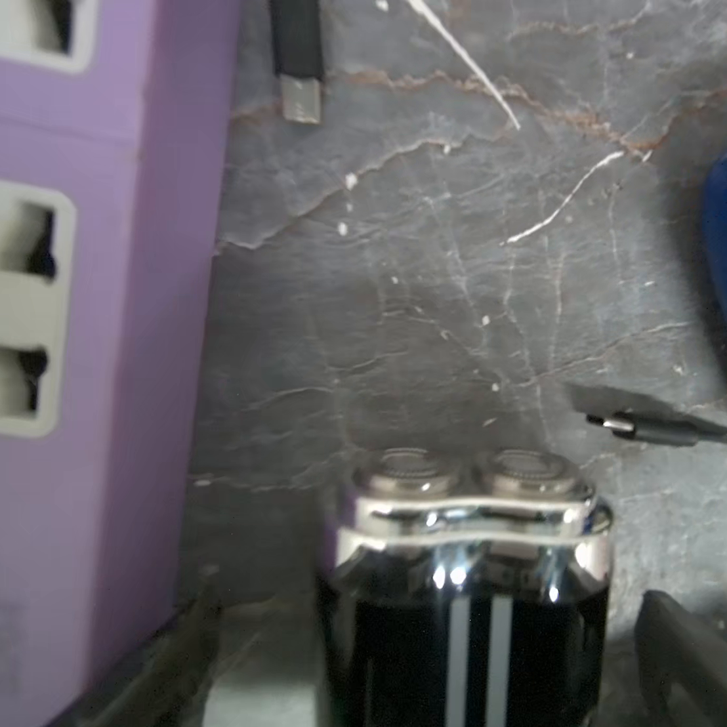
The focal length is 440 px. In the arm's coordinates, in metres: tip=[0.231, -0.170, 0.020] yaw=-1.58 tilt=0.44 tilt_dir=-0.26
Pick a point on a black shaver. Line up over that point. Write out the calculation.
Black shaver: at (460, 634)
Spot straight below the gripper: (426, 625)
Error right in the picture ≈ 0.003 m
Error up in the picture ≈ 0.013 m (measured parallel to the ground, though from here the point appears below the landing spot)
Picture right, in the arm's axes = (cos(yaw), sin(yaw)) = (cos(-1.58), sin(-1.58)) = (-0.009, -1.000)
Picture up, in the arm's axes = (-sin(yaw), cos(yaw)) = (1.000, -0.009)
Move = error right * picture right + error up * picture up = 0.003 * (-0.009, -1.000) + 0.013 * (1.000, -0.009) = (0.013, -0.003) m
Goal = tip + move = (0.231, -0.170) + (0.013, -0.003) = (0.244, -0.173) m
Length of the move = sqrt(0.013^2 + (-0.003)^2) = 0.013 m
Lined up before moving (within 0.02 m)? 0.013 < 0.02, so yes
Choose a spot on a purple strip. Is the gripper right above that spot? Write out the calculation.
Purple strip: at (4, 342)
Spot straight below the gripper: (426, 625)
Error right in the picture ≈ -0.064 m
Error up in the picture ≈ 0.057 m
Picture right, in the arm's axes = (cos(yaw), sin(yaw)) = (cos(-1.58), sin(-1.58)) = (-0.009, -1.000)
Picture up, in the arm's axes = (-sin(yaw), cos(yaw)) = (1.000, -0.009)
Move = error right * picture right + error up * picture up = -0.064 * (-0.009, -1.000) + 0.057 * (1.000, -0.009) = (0.058, 0.063) m
Goal = tip + move = (0.231, -0.170) + (0.058, 0.063) = (0.289, -0.107) m
Length of the move = sqrt(0.058^2 + 0.063^2) = 0.086 m
Lined up (within 0.02 m)? 0.086 >= 0.02, so no
